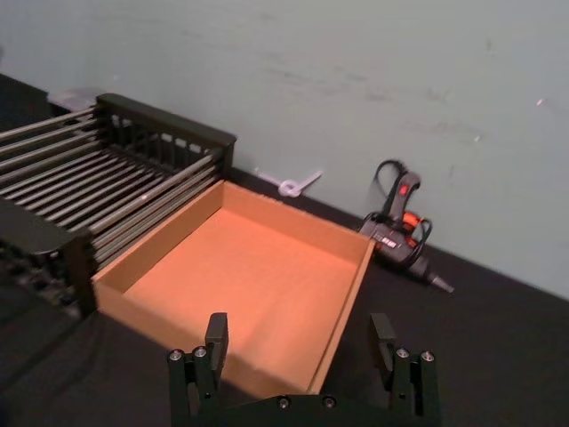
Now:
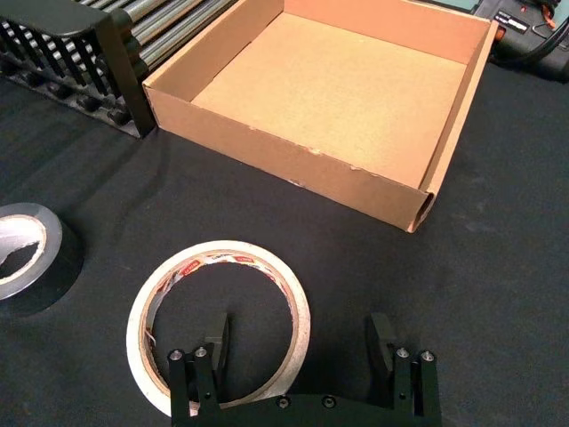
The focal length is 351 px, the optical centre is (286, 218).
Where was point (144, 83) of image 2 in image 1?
[93, 278]
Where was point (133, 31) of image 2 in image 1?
[93, 241]
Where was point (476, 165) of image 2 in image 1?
[360, 357]
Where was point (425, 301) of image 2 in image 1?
out of view
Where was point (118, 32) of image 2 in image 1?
[80, 244]
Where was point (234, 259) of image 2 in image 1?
out of view
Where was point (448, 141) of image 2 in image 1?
[330, 346]
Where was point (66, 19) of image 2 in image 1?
[41, 240]
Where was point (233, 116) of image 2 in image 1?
[166, 302]
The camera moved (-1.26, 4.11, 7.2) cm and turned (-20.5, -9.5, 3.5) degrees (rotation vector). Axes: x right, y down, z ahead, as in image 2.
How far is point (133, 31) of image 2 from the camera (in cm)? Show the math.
In image 1: (93, 241)
Lens distortion: small
With the camera's turn undone = (93, 241) rotated by (20.5, 9.5, -3.5) degrees = (156, 125)
Disparity in y = 125 - 31 = 94 px
Pixels from centre = 125 - 218 = -93 px
Depth = (focal length * move down - pixels from centre * move ahead) / disparity = (351 * 4.11 - (-93) * 7.2) / 94 = (1442.61 - (-669.6)) / 94 = 2112.21 / 94 = 22.5 cm
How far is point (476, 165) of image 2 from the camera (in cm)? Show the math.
In image 1: (360, 357)
Lens distortion: small
With the camera's turn undone = (360, 357) rotated by (20.5, 9.5, -3.5) degrees = (421, 222)
Disparity in y = 222 - 165 = 57 px
Pixels from centre = 222 - 218 = 4 px
Depth = (focal length * move down - pixels from centre * move ahead) / disparity = (351 * 4.11 - 4 * 7.2) / 57 = (1442.61 - 28.8) / 57 = 1413.81 / 57 = 24.8 cm
